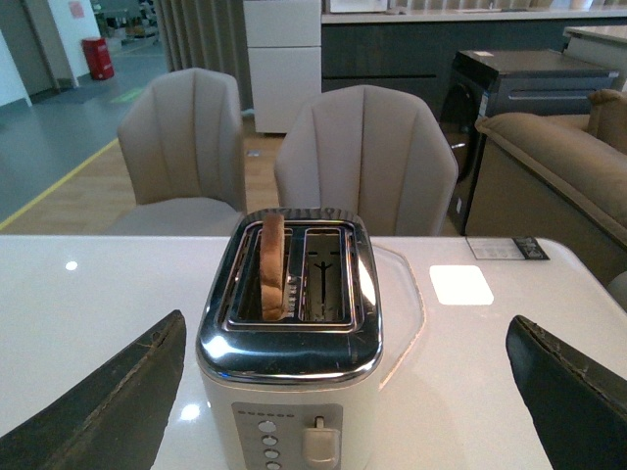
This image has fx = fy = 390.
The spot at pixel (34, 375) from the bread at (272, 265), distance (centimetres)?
39.7 cm
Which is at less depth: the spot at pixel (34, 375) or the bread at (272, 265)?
the bread at (272, 265)
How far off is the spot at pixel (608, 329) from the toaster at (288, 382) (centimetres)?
53.6 cm
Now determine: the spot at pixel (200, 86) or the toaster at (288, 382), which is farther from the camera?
the spot at pixel (200, 86)
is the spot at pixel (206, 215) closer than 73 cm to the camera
no
